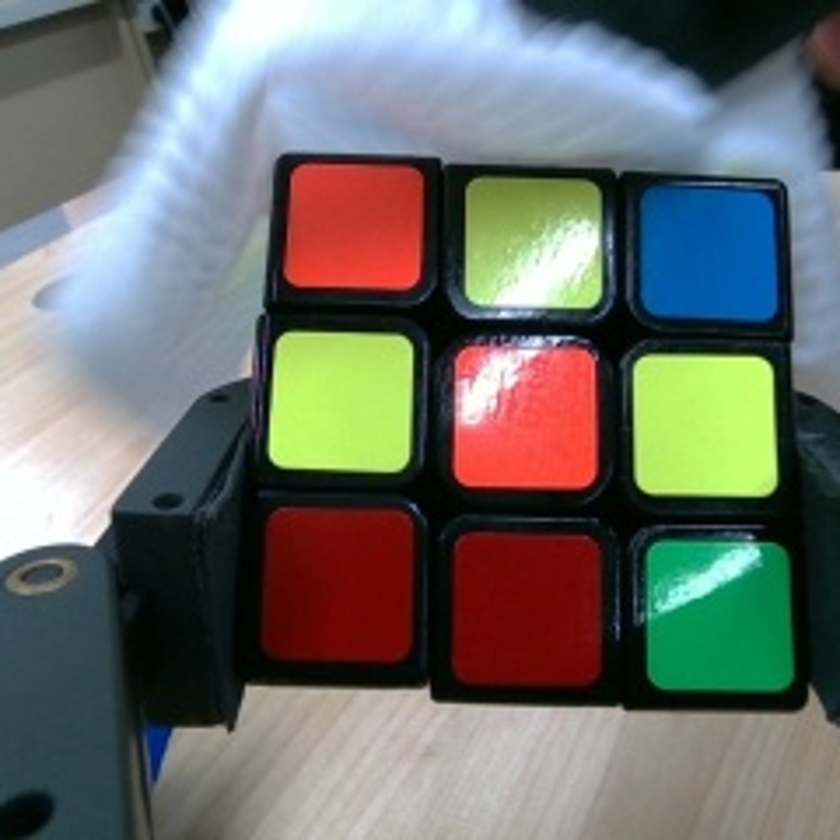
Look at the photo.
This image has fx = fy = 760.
1. Can I get the width of the colour puzzle cube?
[A] 2.8cm
[B] 5.7cm
B
2. Estimate the distance between the camera and the colour puzzle cube.
[A] 8.0cm
[B] 17.4cm
[C] 3.7cm
[D] 37.5cm
A
